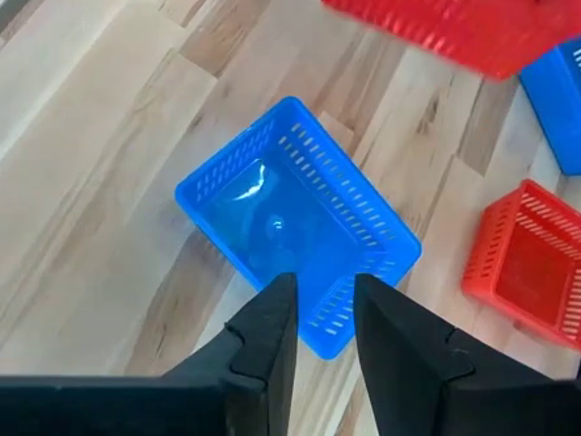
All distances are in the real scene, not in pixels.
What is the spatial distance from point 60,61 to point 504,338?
451mm

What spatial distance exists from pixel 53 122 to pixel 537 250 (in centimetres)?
45.5

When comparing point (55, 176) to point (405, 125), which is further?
point (405, 125)

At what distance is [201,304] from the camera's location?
0.317 m

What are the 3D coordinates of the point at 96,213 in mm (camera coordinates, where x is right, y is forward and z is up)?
(-138, 303, 3)

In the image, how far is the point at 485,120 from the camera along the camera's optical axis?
44.3 centimetres

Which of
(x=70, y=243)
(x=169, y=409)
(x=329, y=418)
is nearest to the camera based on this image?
(x=169, y=409)

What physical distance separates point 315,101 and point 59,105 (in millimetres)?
203

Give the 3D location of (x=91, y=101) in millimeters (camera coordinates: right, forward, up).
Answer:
(-147, 314, 86)

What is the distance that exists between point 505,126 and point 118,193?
39.1 cm

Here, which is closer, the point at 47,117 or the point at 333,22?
the point at 47,117

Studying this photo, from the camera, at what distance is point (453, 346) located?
6.7 cm

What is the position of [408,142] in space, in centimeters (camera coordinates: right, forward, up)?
(11.3, 40.5, 7.2)

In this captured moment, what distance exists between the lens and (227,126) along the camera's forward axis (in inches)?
13.67

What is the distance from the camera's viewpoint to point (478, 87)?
44.7 centimetres

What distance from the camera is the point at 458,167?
42.0 centimetres

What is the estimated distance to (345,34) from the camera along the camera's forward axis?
40.0cm

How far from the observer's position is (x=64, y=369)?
281mm

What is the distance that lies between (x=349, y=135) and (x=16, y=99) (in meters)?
0.261

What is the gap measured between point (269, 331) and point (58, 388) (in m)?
0.041

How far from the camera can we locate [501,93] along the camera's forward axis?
0.456m

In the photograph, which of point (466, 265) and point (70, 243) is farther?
point (466, 265)

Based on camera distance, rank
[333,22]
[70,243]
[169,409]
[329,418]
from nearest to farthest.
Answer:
[169,409], [70,243], [329,418], [333,22]
